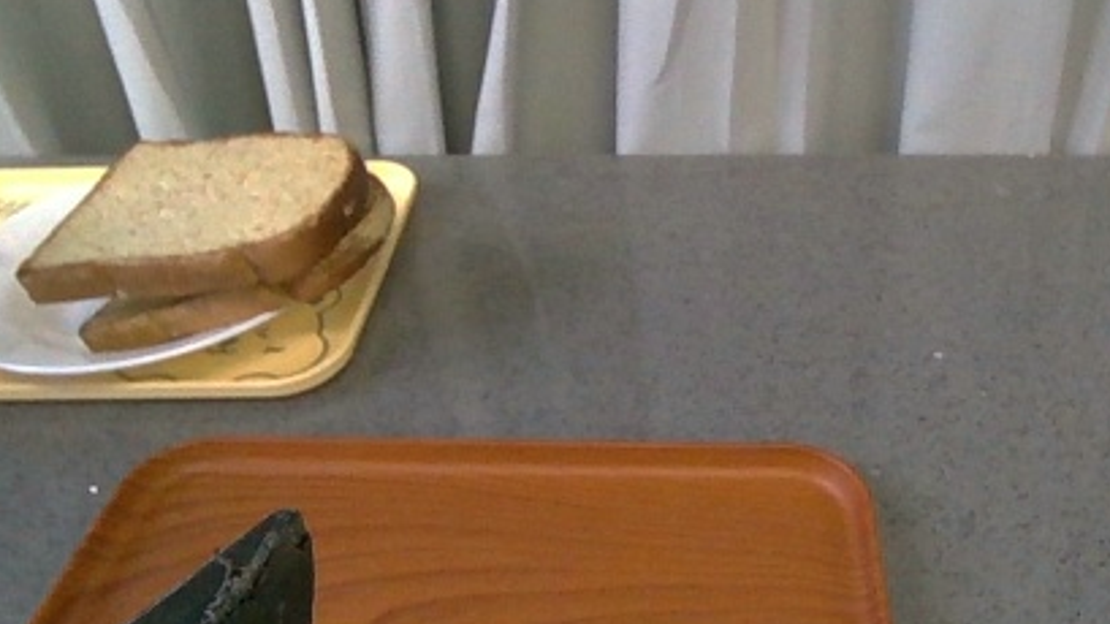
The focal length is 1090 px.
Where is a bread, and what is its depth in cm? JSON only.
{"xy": [240, 210], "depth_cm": 50.0}
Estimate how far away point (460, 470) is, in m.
0.459
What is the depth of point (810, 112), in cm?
69.3
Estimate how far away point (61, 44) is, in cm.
71.5
